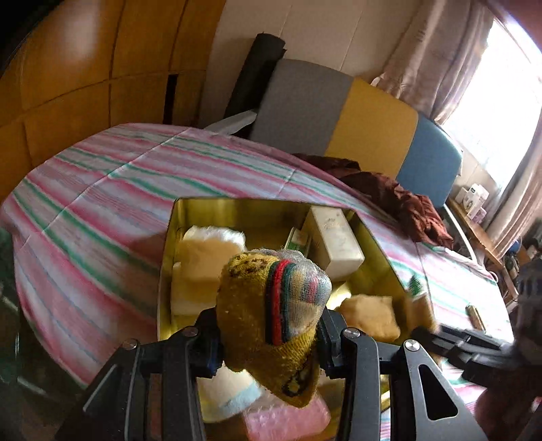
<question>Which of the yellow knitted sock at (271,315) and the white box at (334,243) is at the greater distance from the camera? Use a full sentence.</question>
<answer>Of the yellow knitted sock at (271,315) and the white box at (334,243), the one with the larger depth is the white box.</answer>
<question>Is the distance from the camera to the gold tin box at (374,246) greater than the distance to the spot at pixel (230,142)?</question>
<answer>no</answer>
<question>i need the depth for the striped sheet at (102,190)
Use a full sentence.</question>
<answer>The striped sheet at (102,190) lies at roughly 0.281 m from the camera.</answer>
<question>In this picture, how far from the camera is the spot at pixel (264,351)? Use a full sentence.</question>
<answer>In camera coordinates, the spot at pixel (264,351) has a depth of 0.075 m.</answer>
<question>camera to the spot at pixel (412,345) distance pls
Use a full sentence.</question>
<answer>The spot at pixel (412,345) has a depth from the camera of 0.062 m.</answer>
